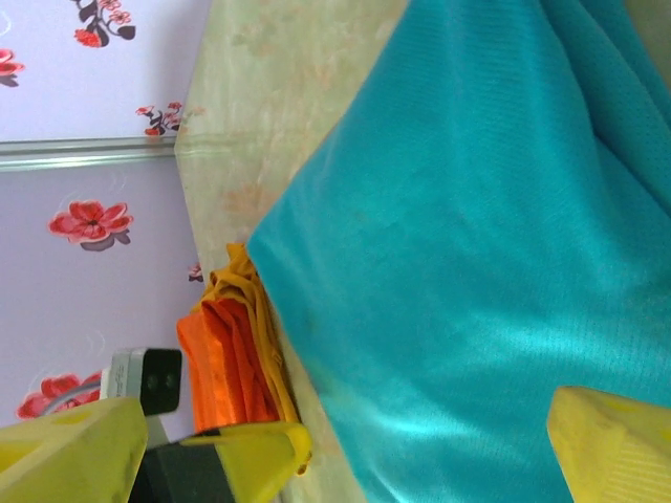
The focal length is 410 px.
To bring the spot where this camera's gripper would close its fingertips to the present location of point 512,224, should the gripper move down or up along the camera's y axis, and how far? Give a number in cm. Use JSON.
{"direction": "up", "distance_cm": 4.5}

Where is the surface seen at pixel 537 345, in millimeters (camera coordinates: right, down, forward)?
(62, 29, 126)

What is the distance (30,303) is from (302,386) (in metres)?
0.495

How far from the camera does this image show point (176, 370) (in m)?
0.270

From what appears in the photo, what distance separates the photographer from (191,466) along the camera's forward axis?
20.9 centimetres

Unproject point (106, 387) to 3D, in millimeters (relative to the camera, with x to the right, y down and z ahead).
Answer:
(-143, 83, 248)

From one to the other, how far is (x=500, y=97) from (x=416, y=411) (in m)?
0.130

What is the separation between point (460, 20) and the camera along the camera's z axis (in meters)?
0.115

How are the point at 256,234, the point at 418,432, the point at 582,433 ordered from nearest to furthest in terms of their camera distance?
1. the point at 582,433
2. the point at 418,432
3. the point at 256,234

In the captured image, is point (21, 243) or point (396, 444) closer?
point (396, 444)

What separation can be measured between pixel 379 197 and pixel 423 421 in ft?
0.323

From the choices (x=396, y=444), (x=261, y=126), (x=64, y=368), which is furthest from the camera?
(x=64, y=368)

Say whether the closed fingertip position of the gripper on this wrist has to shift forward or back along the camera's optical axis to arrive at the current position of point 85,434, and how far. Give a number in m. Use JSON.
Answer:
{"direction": "back", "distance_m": 0.019}

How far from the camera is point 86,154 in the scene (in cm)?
67.0

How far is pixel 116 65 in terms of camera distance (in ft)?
1.652

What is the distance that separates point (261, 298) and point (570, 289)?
0.318 m

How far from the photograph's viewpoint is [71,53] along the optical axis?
18.38 inches

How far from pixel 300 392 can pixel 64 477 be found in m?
0.315

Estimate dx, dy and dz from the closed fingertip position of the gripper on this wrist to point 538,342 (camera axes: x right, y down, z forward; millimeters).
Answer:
(60, -9, 33)

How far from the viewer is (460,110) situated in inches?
4.95

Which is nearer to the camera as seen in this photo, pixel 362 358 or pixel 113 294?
pixel 362 358

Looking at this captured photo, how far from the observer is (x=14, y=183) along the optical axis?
62.8 centimetres

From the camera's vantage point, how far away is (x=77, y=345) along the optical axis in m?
0.620

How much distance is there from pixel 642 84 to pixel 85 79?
0.601 m

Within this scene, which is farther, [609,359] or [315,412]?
[315,412]

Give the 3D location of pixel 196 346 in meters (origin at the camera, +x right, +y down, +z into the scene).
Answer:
(-0.181, 0.120, 0.518)

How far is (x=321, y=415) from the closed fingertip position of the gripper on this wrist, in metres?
0.268
